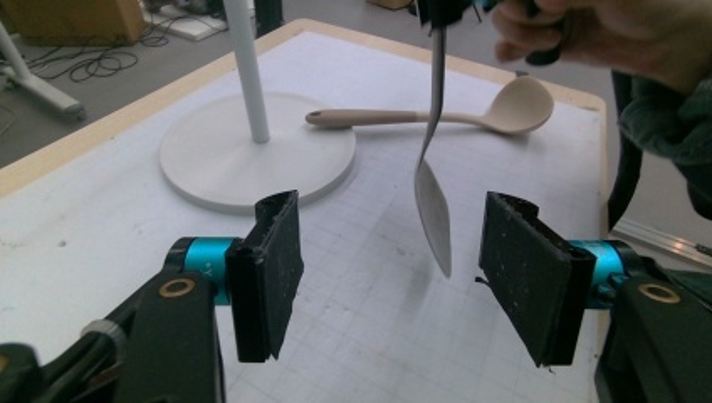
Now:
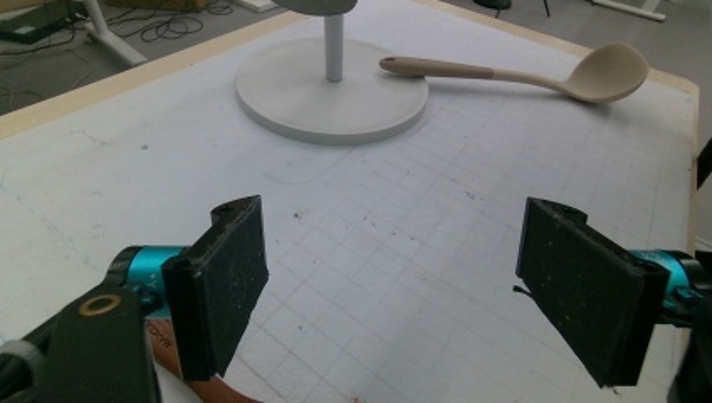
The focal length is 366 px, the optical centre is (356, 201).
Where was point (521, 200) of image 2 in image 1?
[449, 250]
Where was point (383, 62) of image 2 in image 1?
[309, 118]
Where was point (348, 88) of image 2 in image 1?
[276, 148]
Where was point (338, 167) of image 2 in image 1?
hidden
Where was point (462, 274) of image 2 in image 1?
[395, 341]
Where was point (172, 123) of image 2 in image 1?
[92, 210]
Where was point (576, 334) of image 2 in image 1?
on the gripper
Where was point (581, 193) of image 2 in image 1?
hidden
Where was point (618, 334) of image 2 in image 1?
on the gripper
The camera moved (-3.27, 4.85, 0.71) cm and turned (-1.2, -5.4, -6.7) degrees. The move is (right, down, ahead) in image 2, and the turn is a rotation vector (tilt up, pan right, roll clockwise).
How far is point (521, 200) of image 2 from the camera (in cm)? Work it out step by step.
In image 1: (449, 250)
Lens distortion: small
Without the rotation = (449, 250) rotated by (1.2, 5.4, 6.7) degrees = (480, 256)
Parallax in y = 256 - 200 = 56 px
Pixels from centre = 256 - 201 = 55 px
Depth = (focal length × move down - pixels from centre × move ahead) / parallax = (366 × 4.85 - 55 × 0.71) / 56 = (1775.1 - 39.05) / 56 = 1736.05 / 56 = 31.0 cm
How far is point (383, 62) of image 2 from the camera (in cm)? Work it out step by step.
In image 1: (309, 118)
Lens distortion: small
Without the rotation = (309, 118) rotated by (1.2, 5.4, 6.7) degrees = (354, 108)
Parallax in y = 108 - 62 = 46 px
Pixels from centre = 108 - 201 = -93 px
Depth = (focal length × move down - pixels from centre × move ahead) / parallax = (366 × 4.85 - (-93) × 0.71) / 46 = (1775.1 - (-66.03)) / 46 = 1841.13 / 46 = 40.0 cm
